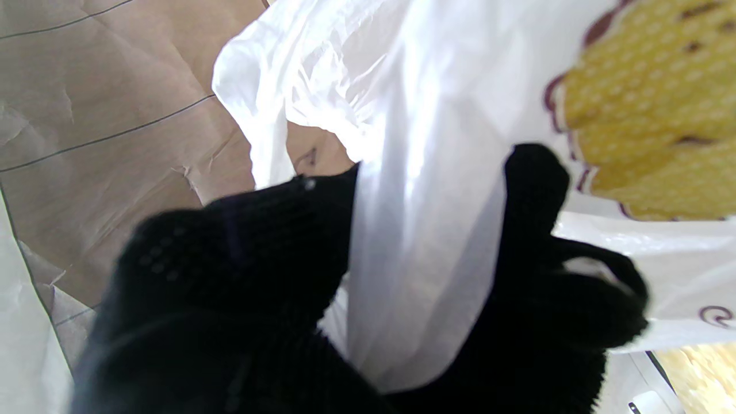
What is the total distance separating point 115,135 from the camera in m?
0.480

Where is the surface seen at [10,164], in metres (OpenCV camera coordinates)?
(-0.508, -0.068, 0.440)

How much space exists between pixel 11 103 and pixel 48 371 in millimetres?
397

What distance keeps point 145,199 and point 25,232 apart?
15.2cm

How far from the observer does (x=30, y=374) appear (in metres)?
0.387

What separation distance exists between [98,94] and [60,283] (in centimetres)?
29.3

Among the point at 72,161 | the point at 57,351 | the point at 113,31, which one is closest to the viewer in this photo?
the point at 57,351

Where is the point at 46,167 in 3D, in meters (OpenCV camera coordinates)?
(-0.461, -0.064, 0.448)

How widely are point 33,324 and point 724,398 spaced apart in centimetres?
92.0

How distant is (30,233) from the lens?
0.420 meters

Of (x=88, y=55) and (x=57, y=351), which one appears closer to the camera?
(x=57, y=351)

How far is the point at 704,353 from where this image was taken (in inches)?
16.17

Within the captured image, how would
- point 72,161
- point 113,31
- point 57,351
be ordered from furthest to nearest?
point 113,31 → point 72,161 → point 57,351

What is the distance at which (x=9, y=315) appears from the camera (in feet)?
1.285

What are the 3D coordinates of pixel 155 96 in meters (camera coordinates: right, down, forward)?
(-0.337, -0.186, 0.502)

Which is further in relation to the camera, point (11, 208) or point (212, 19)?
point (212, 19)

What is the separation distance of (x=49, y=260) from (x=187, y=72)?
33.8 centimetres

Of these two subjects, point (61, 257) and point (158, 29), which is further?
point (158, 29)

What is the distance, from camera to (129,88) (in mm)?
500

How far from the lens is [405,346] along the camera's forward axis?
0.230 feet

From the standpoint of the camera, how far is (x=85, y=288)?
16.30 inches

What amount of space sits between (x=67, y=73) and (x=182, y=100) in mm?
186

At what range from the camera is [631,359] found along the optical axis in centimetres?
56.3
